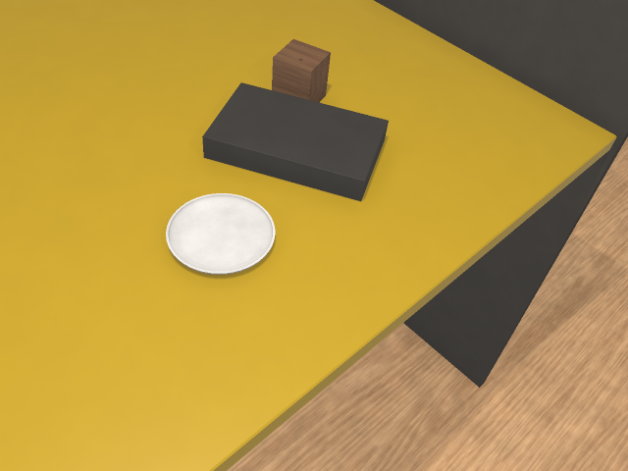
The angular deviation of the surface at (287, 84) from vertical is 0 deg.
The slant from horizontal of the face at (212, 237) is 0 deg.
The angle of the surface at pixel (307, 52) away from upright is 90 deg.
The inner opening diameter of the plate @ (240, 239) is 5 in.
